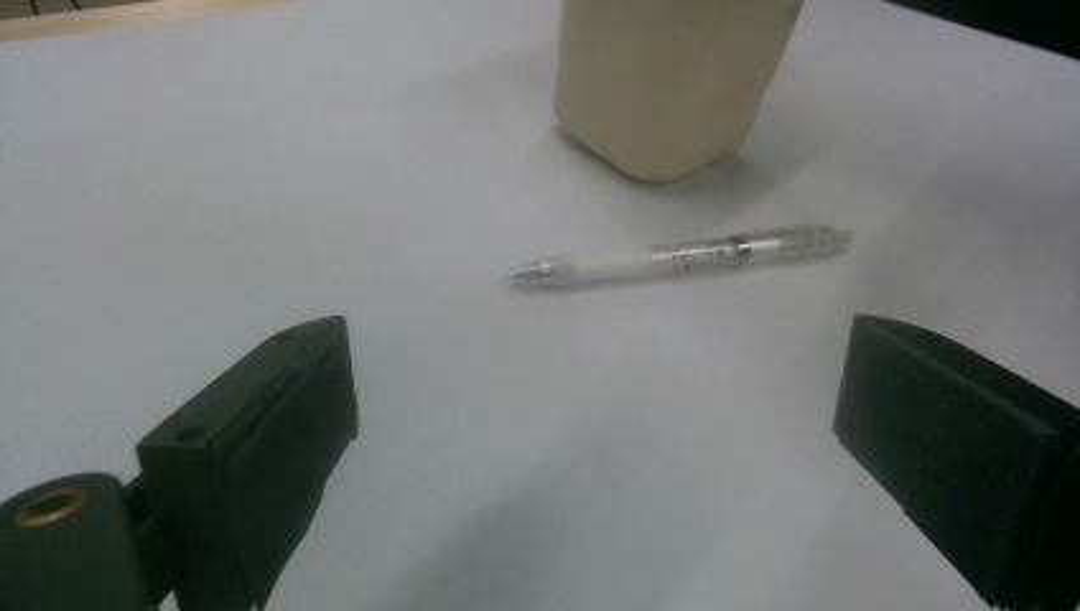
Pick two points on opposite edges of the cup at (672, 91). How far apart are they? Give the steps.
True span ≈ 9.5 cm
Endpoints: (556, 91), (765, 91)
Apparent span = 765 − 556 = 209 px
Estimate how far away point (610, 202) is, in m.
0.249
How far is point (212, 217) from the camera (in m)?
0.218
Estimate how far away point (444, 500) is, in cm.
14.9
